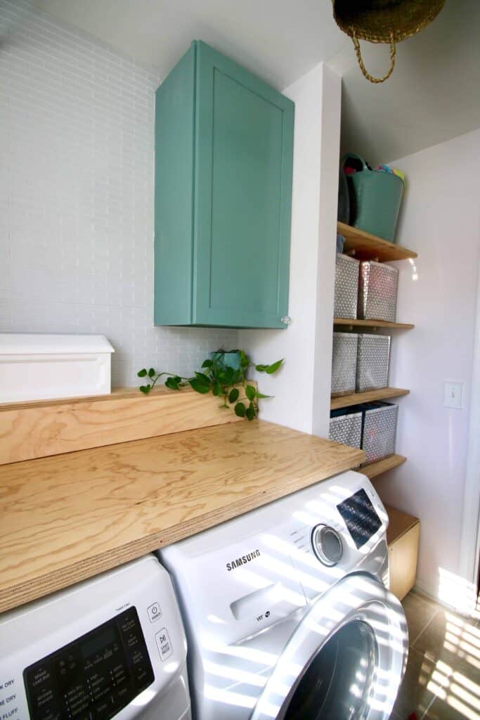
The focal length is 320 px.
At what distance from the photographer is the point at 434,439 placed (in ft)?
5.82

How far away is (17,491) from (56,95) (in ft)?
4.32

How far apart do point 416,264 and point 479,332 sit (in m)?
0.51

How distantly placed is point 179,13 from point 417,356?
6.02 feet

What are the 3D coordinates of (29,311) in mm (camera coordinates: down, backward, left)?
(-169, -1120, 739)

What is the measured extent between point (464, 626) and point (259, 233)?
2.12 metres

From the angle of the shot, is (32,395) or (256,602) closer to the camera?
(256,602)

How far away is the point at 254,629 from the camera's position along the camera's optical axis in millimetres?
637

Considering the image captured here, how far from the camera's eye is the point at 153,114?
134 cm

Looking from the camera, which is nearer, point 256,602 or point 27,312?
point 256,602

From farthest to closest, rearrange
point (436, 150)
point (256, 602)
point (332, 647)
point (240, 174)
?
point (436, 150), point (240, 174), point (332, 647), point (256, 602)

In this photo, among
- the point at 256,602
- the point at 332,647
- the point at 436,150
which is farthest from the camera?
the point at 436,150

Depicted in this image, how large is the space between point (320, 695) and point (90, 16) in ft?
7.67

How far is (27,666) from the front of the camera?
449 millimetres

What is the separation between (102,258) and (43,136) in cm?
43

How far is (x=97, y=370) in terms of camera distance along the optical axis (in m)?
1.13

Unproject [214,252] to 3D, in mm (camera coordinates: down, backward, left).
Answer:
(-382, -1140, 90)

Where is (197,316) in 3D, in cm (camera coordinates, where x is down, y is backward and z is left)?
(-15, -110, 15)

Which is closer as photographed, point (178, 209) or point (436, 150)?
point (178, 209)

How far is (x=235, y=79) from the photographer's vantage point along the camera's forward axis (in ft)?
3.80

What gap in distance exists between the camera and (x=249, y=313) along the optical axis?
4.09 feet

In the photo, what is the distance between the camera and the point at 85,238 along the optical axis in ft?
3.99

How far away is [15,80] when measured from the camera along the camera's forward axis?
107cm
